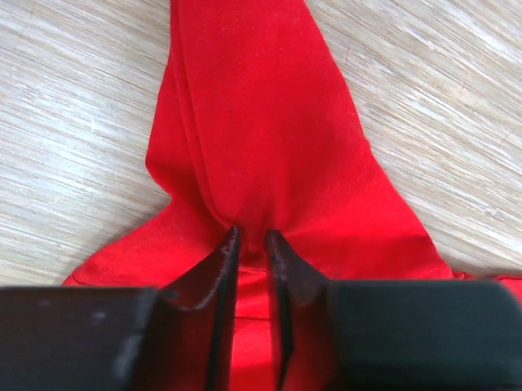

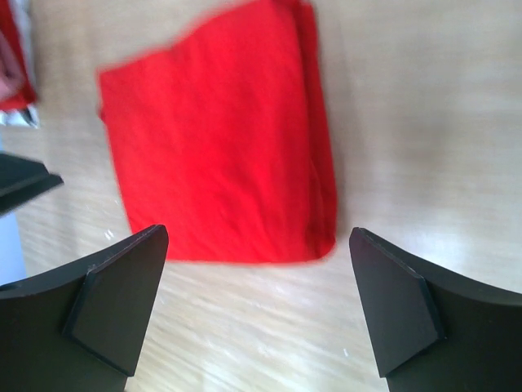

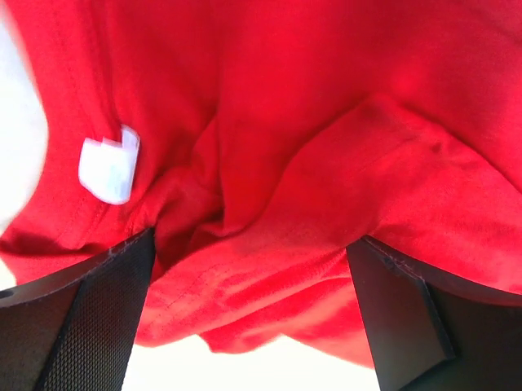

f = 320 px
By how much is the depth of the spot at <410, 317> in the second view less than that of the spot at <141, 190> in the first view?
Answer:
2.0 in
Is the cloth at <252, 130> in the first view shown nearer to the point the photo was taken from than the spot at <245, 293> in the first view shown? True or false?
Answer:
True
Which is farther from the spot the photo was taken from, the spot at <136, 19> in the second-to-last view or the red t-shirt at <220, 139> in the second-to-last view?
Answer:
The spot at <136, 19> in the second-to-last view
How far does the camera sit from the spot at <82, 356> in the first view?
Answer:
About 1.2 in
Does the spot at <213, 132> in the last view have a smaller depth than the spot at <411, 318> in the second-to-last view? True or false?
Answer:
False
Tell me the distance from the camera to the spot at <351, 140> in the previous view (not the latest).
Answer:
About 8.9 in
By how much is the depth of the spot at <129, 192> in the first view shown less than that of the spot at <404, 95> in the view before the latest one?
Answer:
2.4 in
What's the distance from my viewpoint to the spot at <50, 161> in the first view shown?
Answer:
About 5.2 in
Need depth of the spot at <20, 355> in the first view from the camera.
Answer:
About 1.2 in
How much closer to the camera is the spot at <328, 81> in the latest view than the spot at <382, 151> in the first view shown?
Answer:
1.5 in
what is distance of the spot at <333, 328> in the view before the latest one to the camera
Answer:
About 10.4 in
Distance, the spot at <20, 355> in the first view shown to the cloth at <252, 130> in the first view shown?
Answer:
About 4.5 in
